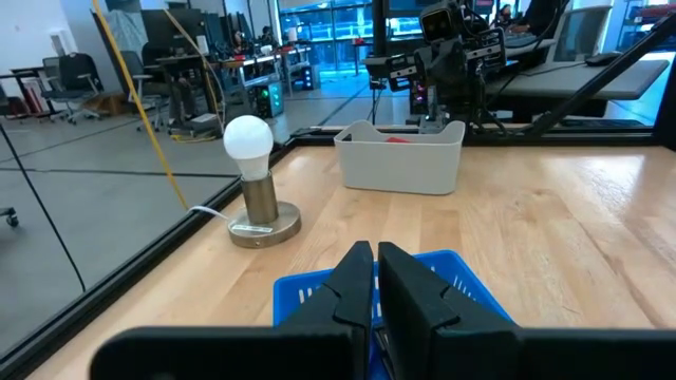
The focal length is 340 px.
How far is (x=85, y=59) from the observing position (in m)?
5.034

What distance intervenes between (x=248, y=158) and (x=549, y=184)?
17.61 inches

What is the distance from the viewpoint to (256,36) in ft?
16.029

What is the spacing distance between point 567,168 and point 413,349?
62.5 cm

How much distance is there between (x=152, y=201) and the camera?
8.528 feet

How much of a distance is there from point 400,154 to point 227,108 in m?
4.712

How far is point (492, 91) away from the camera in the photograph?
0.893 metres

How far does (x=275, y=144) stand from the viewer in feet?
2.431

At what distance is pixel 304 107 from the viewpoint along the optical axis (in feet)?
16.879

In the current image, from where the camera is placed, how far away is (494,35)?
498mm

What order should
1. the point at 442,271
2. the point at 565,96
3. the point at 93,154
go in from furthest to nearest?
the point at 93,154 → the point at 565,96 → the point at 442,271

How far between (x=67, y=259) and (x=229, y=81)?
329.2cm

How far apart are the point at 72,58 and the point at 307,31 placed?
3.449m

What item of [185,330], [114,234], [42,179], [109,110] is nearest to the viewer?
[185,330]

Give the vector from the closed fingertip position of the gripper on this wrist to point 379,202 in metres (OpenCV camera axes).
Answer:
(0.048, -0.006, 0.403)

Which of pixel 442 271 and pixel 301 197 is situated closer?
pixel 442 271

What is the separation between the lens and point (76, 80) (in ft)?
16.561

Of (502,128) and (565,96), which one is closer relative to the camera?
(502,128)

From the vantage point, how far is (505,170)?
583 mm

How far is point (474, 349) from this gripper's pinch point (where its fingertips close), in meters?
0.065

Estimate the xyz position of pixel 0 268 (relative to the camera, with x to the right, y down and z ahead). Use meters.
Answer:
(-1.932, 0.427, 1.926)

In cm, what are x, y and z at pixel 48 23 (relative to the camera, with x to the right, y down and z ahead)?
(-412.2, -239.1, 477.0)

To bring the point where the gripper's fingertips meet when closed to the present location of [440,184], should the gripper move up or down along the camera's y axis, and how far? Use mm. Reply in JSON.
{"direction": "up", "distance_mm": 33}

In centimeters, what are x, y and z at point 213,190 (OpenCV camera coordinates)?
(-102.0, -2.3, 274.3)

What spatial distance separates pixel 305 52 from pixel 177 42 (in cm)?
185.8

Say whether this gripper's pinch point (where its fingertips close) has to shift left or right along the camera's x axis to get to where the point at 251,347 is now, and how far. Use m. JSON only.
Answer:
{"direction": "left", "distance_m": 0.019}

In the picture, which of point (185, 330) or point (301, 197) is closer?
point (185, 330)
